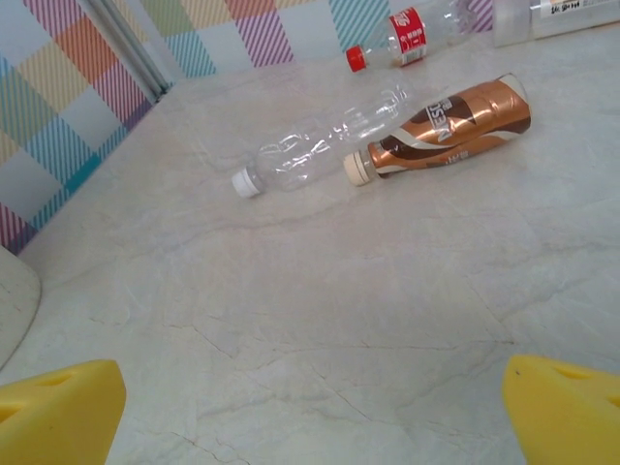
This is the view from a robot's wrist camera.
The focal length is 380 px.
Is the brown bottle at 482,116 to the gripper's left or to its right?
right
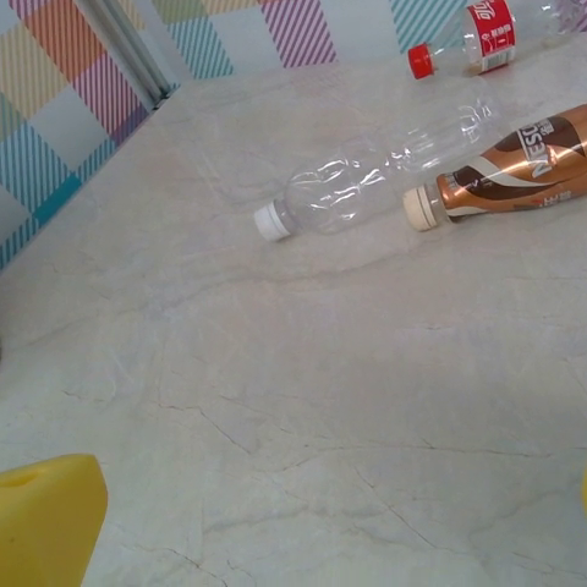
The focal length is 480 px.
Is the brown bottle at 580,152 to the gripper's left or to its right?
right
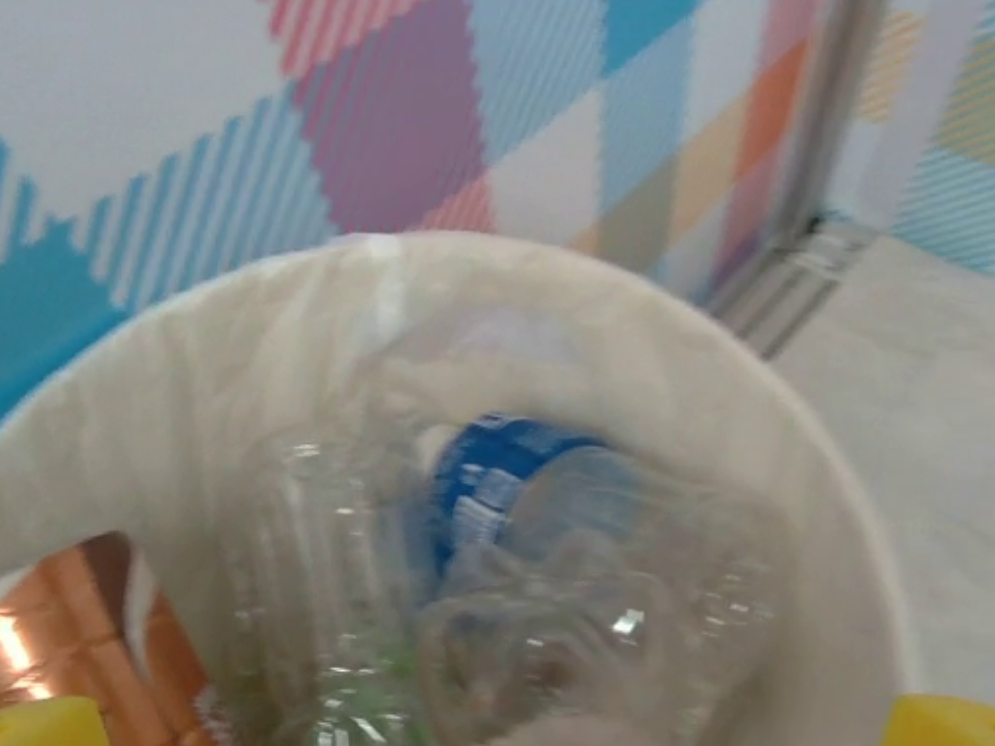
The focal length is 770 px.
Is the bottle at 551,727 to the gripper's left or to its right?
right
